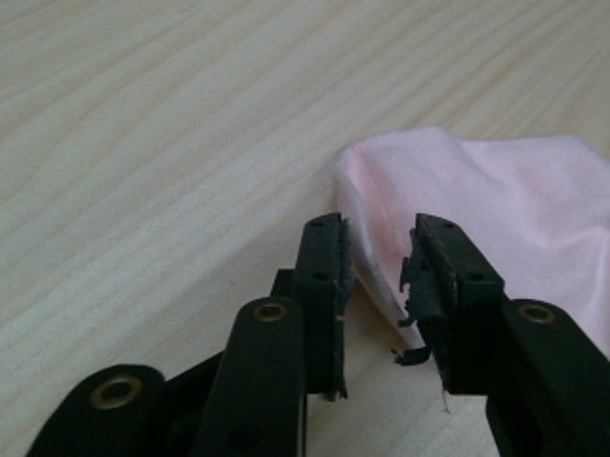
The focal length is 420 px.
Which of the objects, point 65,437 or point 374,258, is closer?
point 65,437

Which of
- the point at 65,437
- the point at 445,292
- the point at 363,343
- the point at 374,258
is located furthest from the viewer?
the point at 363,343

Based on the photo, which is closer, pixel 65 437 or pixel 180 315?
pixel 65 437

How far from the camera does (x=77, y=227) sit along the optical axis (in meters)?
0.124

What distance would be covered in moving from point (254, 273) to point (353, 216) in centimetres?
3.6

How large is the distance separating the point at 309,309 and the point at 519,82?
0.437 feet

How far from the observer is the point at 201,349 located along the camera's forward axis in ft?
0.381

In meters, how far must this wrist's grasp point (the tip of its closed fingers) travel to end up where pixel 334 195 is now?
0.026

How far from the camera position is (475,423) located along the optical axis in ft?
0.375

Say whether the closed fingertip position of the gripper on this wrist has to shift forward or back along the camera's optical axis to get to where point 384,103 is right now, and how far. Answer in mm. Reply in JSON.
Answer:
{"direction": "forward", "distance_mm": 32}

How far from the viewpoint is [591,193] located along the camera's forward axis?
128mm

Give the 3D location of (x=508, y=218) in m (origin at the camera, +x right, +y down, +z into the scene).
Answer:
(0.060, -0.003, 0.118)

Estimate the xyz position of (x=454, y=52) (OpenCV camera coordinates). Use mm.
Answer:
(58, -68, 154)

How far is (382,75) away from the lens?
0.486 feet

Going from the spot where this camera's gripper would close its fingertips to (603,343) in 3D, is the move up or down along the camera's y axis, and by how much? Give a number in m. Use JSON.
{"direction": "down", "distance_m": 0.025}

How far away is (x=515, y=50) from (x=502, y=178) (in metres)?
0.067

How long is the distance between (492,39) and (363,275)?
0.121 metres

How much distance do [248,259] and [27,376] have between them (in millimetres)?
62

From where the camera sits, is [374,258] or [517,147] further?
[517,147]

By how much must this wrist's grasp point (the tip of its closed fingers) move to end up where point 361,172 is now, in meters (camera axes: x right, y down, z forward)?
(-0.004, -0.024, 0.005)

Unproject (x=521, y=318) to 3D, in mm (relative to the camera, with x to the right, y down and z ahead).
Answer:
(36, 15, 66)

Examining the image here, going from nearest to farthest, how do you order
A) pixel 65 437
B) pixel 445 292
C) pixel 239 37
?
pixel 65 437, pixel 445 292, pixel 239 37

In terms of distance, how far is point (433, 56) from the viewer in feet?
0.501

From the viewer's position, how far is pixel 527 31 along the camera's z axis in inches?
6.32

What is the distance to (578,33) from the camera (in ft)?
0.534

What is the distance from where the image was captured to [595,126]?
14.9 centimetres

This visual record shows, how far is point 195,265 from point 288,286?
0.048 metres
